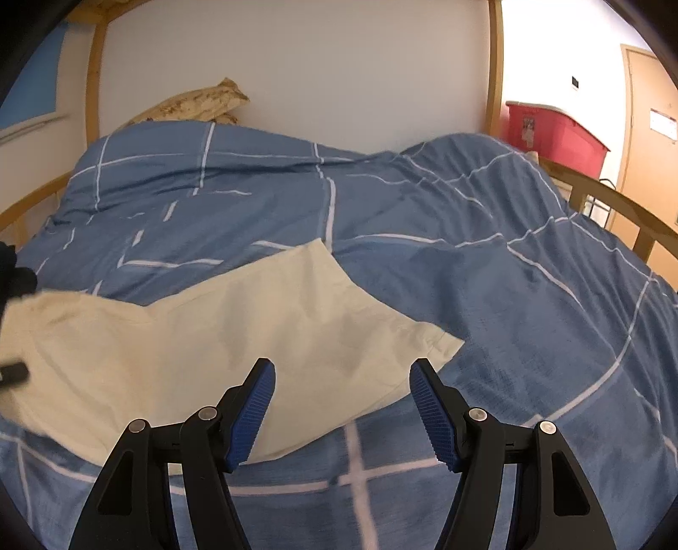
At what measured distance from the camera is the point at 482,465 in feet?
0.165

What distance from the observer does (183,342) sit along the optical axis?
0.198 m

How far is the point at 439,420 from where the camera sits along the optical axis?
0.077 metres

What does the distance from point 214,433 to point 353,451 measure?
0.109 metres

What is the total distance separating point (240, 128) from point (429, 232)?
604mm

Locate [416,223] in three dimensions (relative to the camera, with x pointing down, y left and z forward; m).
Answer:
(-0.110, -0.121, 0.406)

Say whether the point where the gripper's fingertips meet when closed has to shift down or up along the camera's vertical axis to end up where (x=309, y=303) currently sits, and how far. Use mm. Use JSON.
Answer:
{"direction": "up", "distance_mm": 24}

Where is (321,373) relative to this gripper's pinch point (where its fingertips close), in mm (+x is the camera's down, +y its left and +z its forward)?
(22, 16, 48)

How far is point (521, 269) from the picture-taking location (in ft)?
1.034

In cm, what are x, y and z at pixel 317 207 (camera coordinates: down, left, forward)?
(-13.1, 3.9, 39.9)

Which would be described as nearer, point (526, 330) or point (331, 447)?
point (331, 447)

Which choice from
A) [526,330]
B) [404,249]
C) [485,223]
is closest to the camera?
[526,330]

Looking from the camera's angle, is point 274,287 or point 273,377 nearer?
point 273,377

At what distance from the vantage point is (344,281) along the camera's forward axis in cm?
28.0

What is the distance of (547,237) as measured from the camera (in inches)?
15.29

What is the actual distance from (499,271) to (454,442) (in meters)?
0.293

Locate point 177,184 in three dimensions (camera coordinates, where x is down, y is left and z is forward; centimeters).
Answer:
(-26.9, 41.6, 52.4)

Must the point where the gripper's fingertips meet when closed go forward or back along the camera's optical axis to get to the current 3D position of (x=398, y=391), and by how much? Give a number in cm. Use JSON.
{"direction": "forward", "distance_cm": 3.4}

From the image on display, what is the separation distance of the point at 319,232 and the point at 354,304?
0.147m

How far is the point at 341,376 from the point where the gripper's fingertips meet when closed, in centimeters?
5.2

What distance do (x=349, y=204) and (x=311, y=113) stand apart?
0.678 meters

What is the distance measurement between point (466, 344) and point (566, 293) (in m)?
0.212

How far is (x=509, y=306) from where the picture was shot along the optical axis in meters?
0.250

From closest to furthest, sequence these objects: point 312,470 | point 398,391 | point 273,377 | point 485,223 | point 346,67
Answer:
point 273,377 → point 312,470 → point 398,391 → point 485,223 → point 346,67

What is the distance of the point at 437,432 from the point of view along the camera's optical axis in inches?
3.02

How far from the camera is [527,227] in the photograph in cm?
42.5

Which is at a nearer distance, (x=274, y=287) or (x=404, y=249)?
(x=274, y=287)
